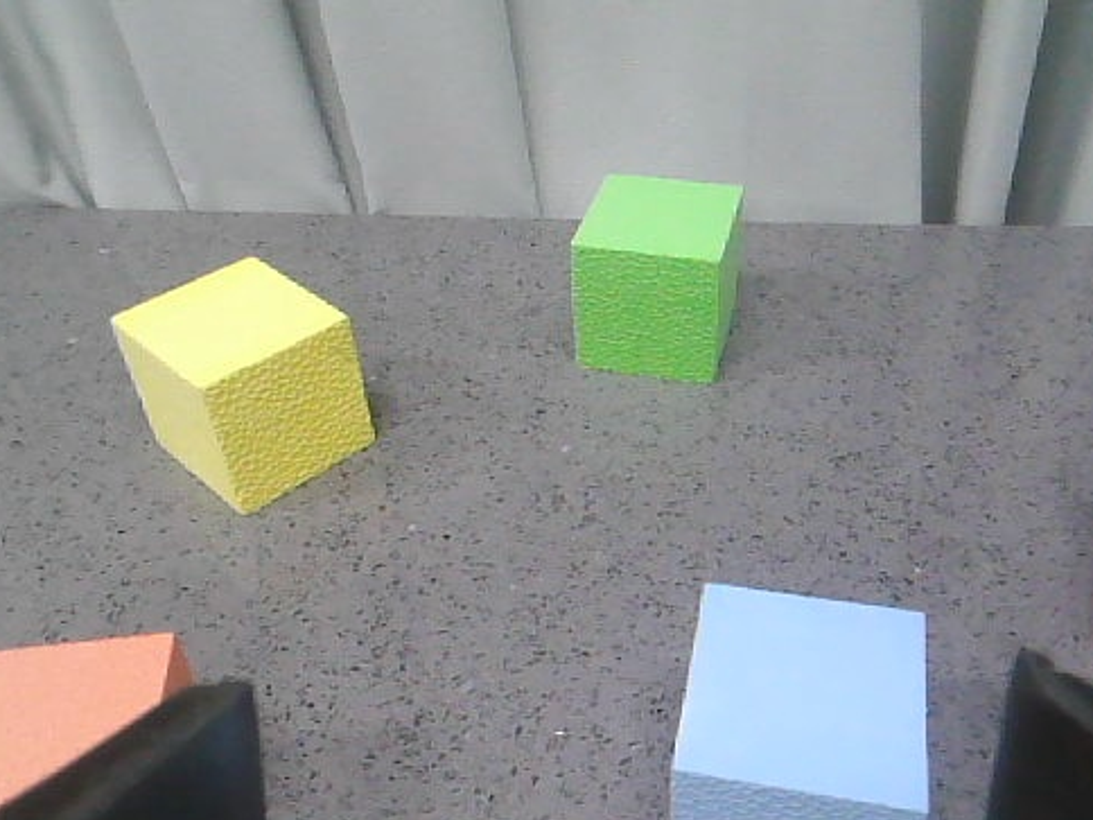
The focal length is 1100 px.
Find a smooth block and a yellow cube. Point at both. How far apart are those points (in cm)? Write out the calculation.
Smooth block: at (798, 769), depth ≈ 26.2 cm
Yellow cube: at (242, 362), depth ≈ 38.2 cm
Offset across the image ≈ 20.4 cm
Depth offset = 38.2 − 26.2 = 12.0 cm
Straight-line distance = √(offset across the image² + depth offset²) = √(20.4² + 12.0²) = 23.7 cm
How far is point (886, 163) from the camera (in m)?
0.550
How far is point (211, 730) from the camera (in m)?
0.090
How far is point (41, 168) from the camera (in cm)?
57.9
